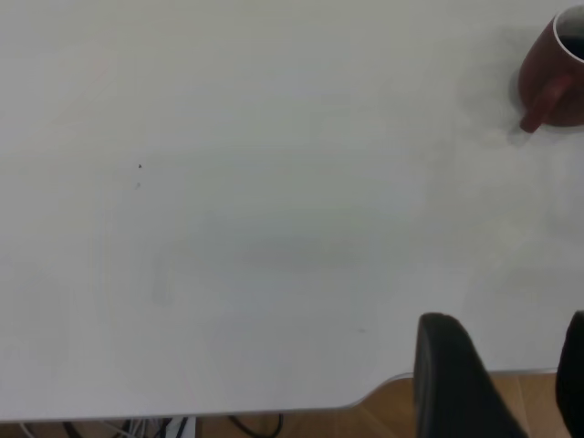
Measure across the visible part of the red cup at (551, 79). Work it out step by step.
Physical size: about 10.2 cm
Edges: (551, 21), (551, 124)
Size in the image = 124 - 21 = 103 px
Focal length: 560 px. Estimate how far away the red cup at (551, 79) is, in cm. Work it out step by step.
Distance from the camera = focal length * physical size / size in the image = 560 * 10.2 / 103 = 55.5 cm
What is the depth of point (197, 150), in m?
0.558
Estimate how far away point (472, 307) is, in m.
0.490
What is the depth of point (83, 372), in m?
0.468
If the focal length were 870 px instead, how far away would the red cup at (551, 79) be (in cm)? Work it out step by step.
Distance from the camera = focal length * physical size / size in the image = 870 * 10.2 / 103 = 86.2 cm
